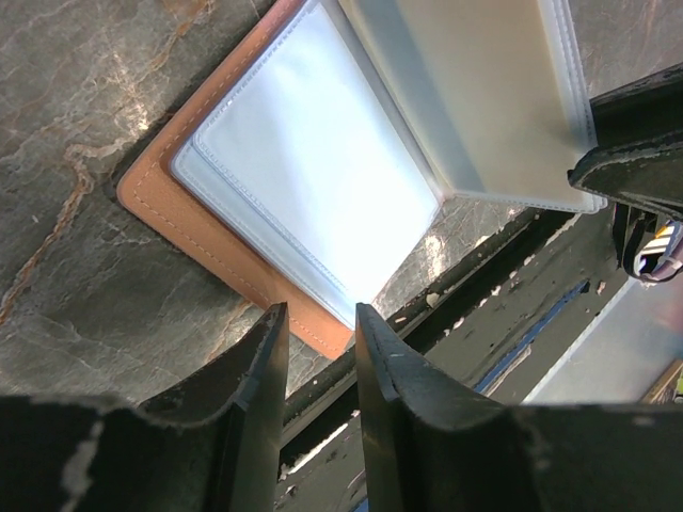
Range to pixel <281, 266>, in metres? It's roughly 0.144 m from the lens.
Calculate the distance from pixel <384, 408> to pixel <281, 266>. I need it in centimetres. ~7.6 cm
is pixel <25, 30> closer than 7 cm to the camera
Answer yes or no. no
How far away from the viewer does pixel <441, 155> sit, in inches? I'd say 6.7 in.
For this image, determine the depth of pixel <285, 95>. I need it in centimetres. Maybe 12.7 cm.
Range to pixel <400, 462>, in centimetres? Somewhere near 6.1 cm.
